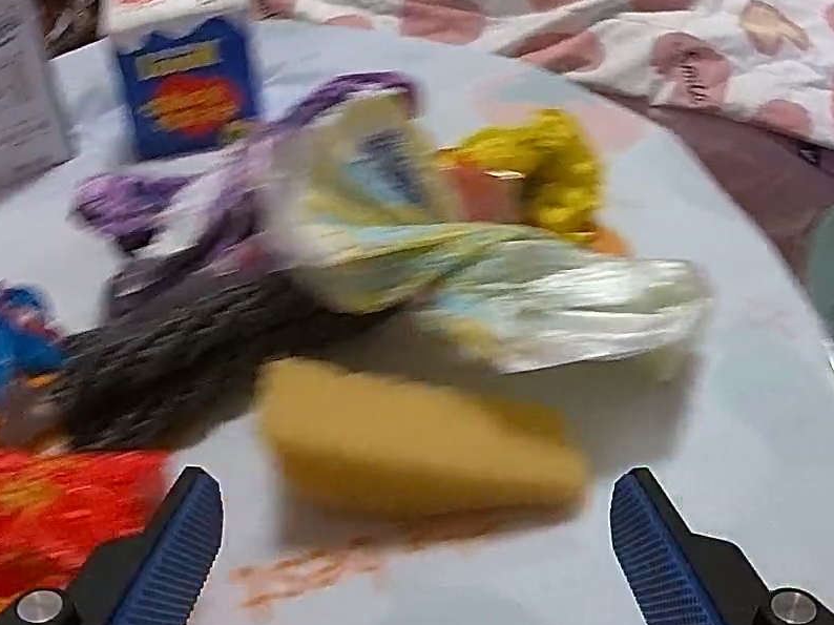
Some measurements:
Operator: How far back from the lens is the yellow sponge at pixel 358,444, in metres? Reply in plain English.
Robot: Looking through the camera, the yellow sponge at pixel 358,444 is about 0.158 metres away.
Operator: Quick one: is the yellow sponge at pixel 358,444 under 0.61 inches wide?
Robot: nope
